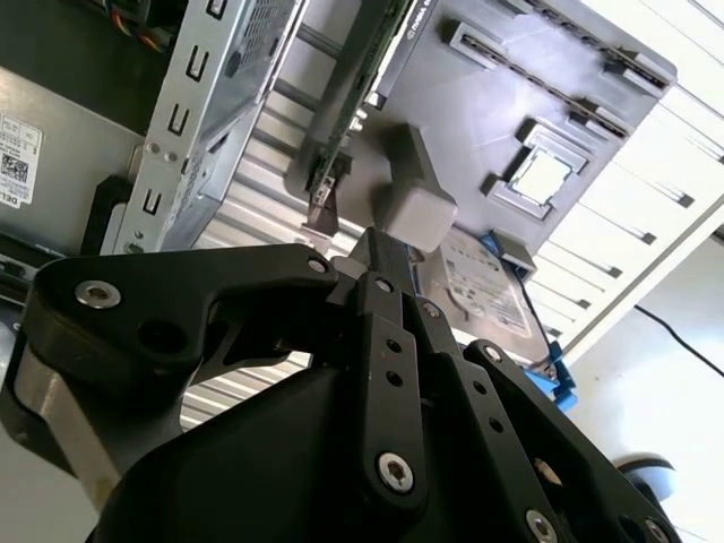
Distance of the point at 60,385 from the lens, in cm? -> 6.7
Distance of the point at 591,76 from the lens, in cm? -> 30.6
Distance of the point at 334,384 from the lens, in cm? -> 8.5
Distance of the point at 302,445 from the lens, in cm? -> 6.8
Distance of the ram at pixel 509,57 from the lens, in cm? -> 30.1
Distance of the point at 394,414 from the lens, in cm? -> 7.2
